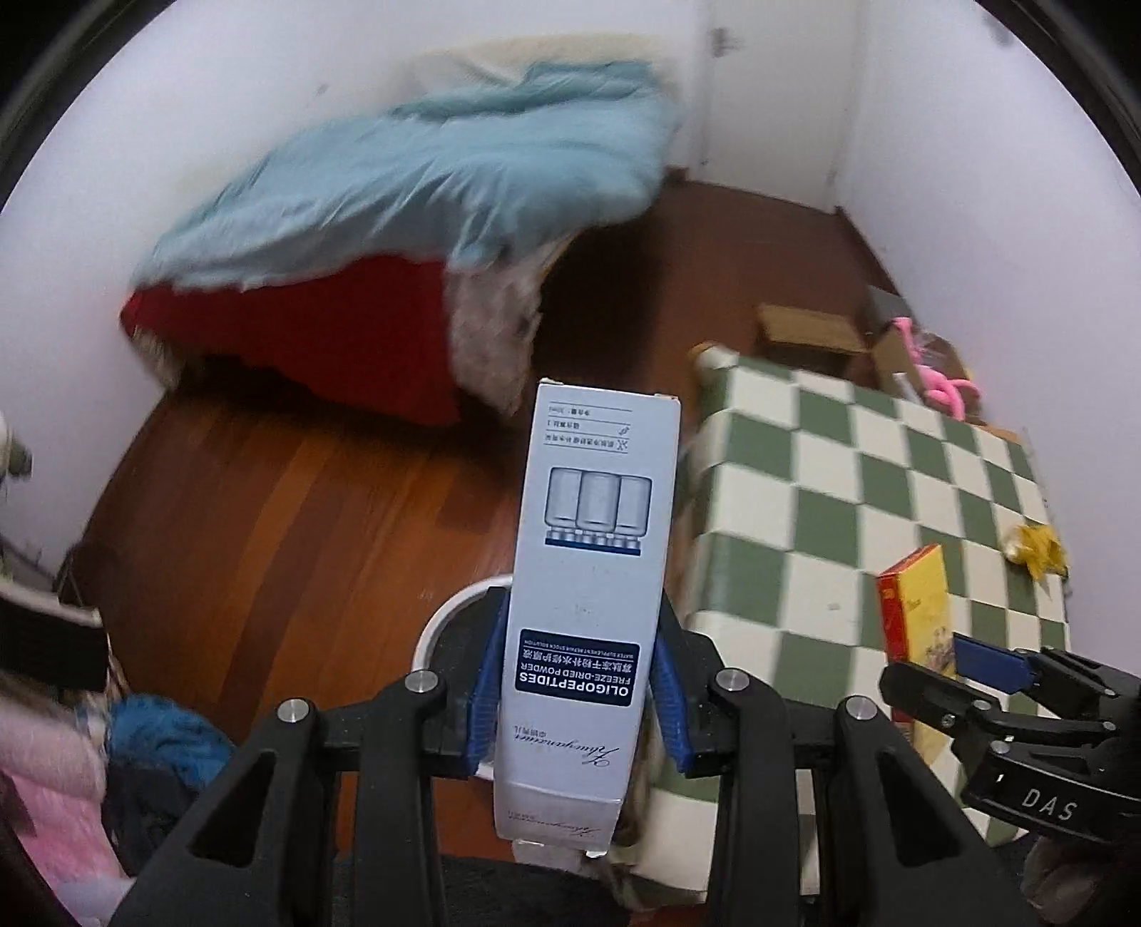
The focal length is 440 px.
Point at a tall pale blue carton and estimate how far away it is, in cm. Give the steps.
Pixel: (592, 571)
Edges: (508, 610), (656, 627)
Size in pixels = √((656 − 508)² + (627 − 610)²) = 149 px
True size ≈ 3.5 cm
Distance from the camera = focal length × true size / size in pixels = 440 × 3.5 / 149 = 10.3 cm
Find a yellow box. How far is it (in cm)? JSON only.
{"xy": [917, 607], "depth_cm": 13.7}
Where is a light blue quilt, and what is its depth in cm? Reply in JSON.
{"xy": [428, 186], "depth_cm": 51.3}
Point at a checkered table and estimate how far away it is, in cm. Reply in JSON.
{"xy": [856, 500], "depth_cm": 38.5}
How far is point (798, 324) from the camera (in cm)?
91.0
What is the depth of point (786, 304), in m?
1.322
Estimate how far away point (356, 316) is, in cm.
72.8
